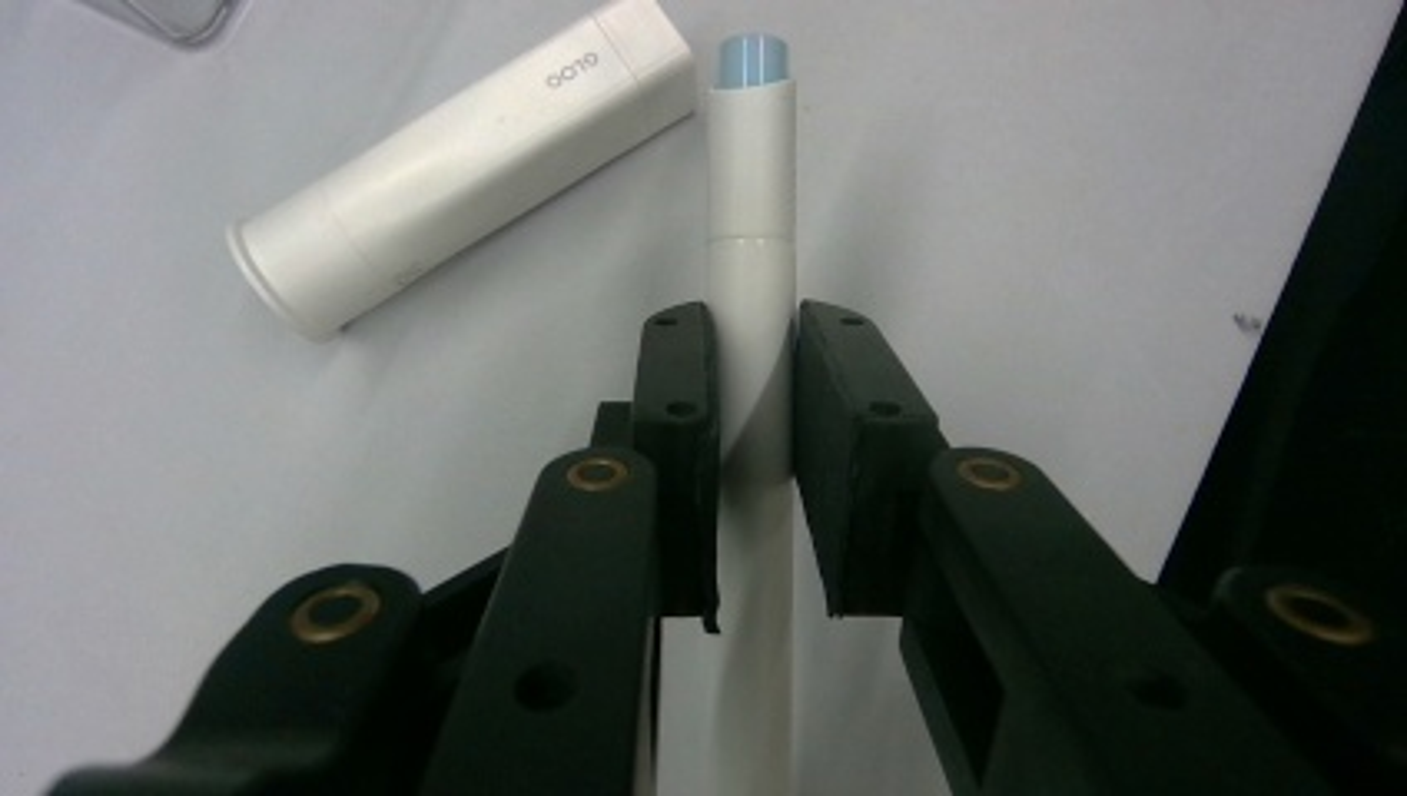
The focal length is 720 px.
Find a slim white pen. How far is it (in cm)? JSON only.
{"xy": [754, 94], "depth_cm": 9.2}
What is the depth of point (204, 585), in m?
0.145
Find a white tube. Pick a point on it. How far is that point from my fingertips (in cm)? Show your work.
Where the fingertips would meet: pixel (767, 411), depth ≈ 11.2 cm
White tube: pixel (592, 91), depth ≈ 13.2 cm
Forward = object depth - fingertip depth = 13.2 - 11.2 = 2.0 cm
Right of the fingertips ≈ -3.0 cm
Down from the fingertips ≈ -5.8 cm
Distance = sqrt(forward^2 + right^2 + down^2) = sqrt(2.0^2 + (-3.0)^2 + (-5.8)^2) = 6.8 cm
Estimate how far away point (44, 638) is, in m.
0.145
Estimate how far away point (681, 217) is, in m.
0.148
